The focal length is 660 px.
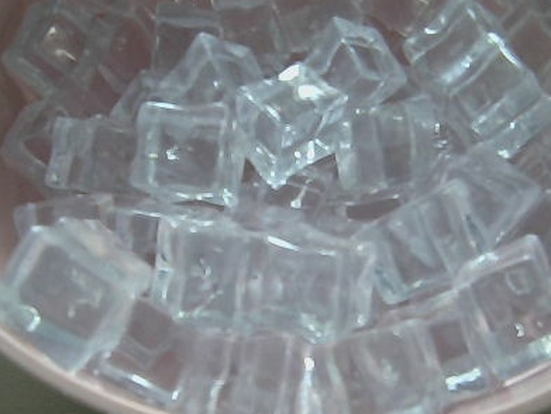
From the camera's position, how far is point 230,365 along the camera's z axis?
0.463 feet

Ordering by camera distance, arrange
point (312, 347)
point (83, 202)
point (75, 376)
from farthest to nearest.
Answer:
point (83, 202) > point (312, 347) > point (75, 376)

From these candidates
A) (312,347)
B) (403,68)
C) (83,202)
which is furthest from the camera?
(403,68)

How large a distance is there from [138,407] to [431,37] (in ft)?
0.469

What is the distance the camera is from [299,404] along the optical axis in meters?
0.136

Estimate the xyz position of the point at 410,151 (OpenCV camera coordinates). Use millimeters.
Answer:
(37, -15, 182)

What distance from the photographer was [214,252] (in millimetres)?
149

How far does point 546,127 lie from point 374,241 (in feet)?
0.201

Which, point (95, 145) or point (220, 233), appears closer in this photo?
point (220, 233)

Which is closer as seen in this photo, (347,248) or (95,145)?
(347,248)

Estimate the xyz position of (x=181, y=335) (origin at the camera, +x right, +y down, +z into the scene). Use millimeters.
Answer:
(-21, 29, 146)

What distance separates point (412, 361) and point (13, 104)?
0.454 feet

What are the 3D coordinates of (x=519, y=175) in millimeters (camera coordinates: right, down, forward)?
(63, -8, 170)

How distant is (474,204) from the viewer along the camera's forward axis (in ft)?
0.528

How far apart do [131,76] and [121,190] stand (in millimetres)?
50

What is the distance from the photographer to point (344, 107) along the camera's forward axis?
187 millimetres

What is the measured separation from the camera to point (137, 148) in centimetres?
17.3

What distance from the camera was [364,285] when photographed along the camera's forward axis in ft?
0.503

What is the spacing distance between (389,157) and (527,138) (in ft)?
0.121

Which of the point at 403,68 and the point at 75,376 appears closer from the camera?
the point at 75,376

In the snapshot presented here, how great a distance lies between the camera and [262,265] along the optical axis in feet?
0.491

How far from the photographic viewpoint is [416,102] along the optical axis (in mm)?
185
